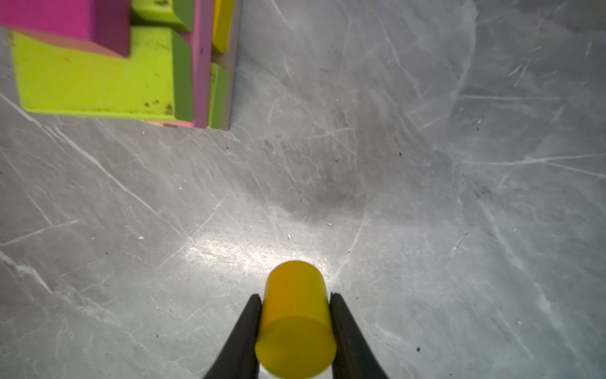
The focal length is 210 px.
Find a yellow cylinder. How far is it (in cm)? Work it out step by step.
Location: (295, 349)
Edges: (259, 327), (329, 314)
Apparent size = sqrt((329 - 259)^2 + (327 - 314)^2) = 71 px
Real size ≈ 2.6 cm
Distance from the camera = focal length * real size / apparent size = 210 * 2.6 / 71 = 7.7 cm
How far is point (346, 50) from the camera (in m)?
0.131
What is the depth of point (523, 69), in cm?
13.1
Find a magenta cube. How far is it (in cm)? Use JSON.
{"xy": [87, 25], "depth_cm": 6.3}
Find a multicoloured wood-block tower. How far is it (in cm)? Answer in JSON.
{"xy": [135, 59], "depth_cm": 7.8}
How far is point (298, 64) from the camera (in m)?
0.133
